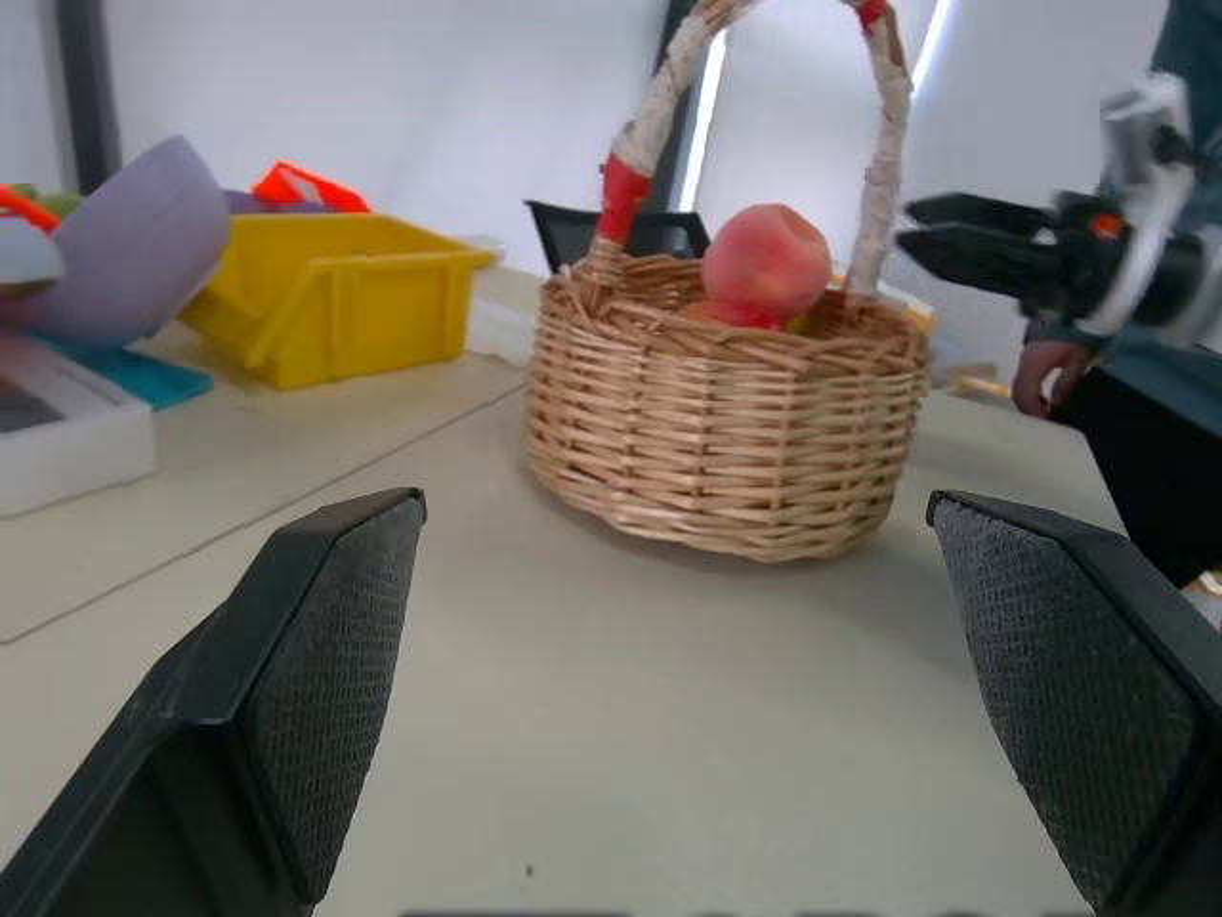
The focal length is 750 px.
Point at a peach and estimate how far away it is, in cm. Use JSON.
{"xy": [770, 258], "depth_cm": 38.1}
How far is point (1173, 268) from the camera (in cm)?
34.2
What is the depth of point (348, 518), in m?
0.081
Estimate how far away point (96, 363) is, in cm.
42.4
